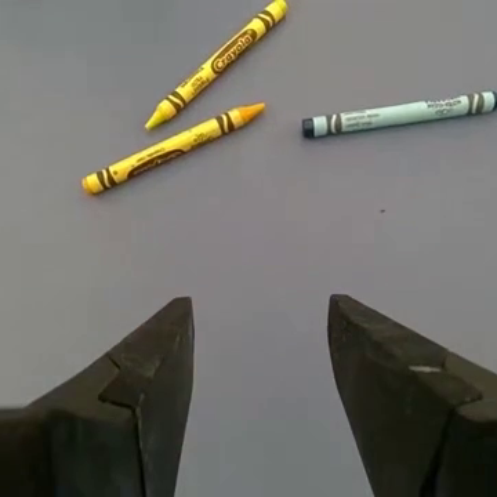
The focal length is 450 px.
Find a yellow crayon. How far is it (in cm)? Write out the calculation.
Pixel: (221, 124)
Edges: (85, 188), (264, 106)
Size in the image = √((264 - 85)² + (188 - 106)²) = 197 px
Physical size ≈ 9.0 cm
Distance from the camera = focal length × physical size / size in the image = 450 × 9.0 / 197 = 20.6 cm
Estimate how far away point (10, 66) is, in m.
0.24
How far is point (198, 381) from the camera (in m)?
0.18
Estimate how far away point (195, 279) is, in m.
0.19
